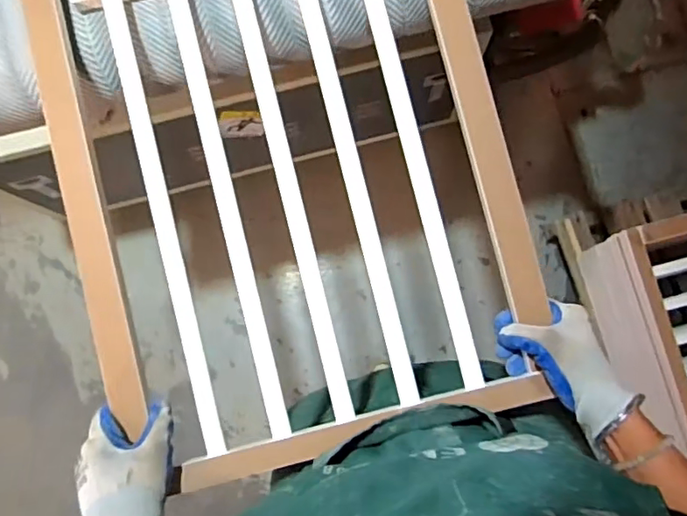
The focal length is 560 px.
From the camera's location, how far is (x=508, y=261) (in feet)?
1.926

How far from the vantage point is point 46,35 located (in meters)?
0.614

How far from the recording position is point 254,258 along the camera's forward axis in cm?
60.1

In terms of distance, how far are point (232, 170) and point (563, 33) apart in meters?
1.261

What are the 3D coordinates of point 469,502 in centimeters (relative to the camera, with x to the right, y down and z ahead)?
(7.1, 13.7, 30.5)

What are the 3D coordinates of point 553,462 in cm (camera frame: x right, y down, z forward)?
(13.2, 12.8, 34.1)

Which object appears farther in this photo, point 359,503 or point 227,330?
point 227,330

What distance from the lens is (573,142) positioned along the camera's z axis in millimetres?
1622

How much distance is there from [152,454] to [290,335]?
0.178 m

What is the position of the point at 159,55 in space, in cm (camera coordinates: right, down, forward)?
(-21.6, -23.7, 68.1)

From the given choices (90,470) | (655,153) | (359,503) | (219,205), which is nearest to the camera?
(359,503)

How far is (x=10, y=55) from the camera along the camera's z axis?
67.7 centimetres

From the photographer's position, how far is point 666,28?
167.9cm

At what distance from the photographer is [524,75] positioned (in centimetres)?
159.7

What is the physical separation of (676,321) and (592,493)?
129.9 centimetres

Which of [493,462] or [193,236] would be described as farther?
[193,236]

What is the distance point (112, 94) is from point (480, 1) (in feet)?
1.515

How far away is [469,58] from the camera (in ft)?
2.002

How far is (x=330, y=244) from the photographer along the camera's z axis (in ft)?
1.968

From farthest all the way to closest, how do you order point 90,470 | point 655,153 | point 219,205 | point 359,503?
1. point 655,153
2. point 219,205
3. point 90,470
4. point 359,503

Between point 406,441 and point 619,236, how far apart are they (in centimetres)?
89.3

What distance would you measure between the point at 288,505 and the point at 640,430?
323 mm
